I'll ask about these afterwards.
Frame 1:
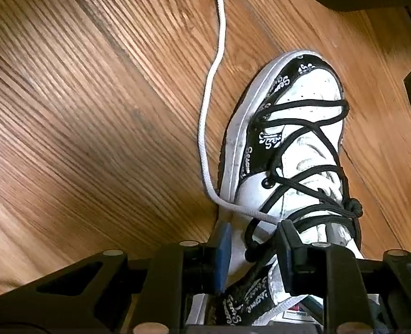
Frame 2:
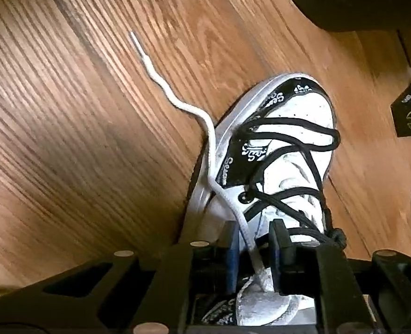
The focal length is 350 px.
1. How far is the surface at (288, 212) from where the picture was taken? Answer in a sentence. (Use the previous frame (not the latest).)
The range from the camera to the surface at (288, 212) is 21 cm.
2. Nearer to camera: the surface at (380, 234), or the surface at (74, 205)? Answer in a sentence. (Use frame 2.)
Of the surface at (380, 234) and the surface at (74, 205), the lower depth value goes to the surface at (74, 205).
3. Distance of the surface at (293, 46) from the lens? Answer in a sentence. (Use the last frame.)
The distance from the camera to the surface at (293, 46) is 32 cm.
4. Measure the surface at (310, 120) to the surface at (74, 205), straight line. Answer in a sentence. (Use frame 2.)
The surface at (74, 205) lies at a distance from the surface at (310, 120) of about 17 cm.
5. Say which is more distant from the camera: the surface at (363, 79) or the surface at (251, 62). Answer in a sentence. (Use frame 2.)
Comparing the surface at (251, 62) and the surface at (363, 79), the more distant object is the surface at (363, 79).
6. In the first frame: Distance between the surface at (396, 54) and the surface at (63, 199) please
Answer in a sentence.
Going straight from the surface at (396, 54) to the surface at (63, 199) covers 48 cm.
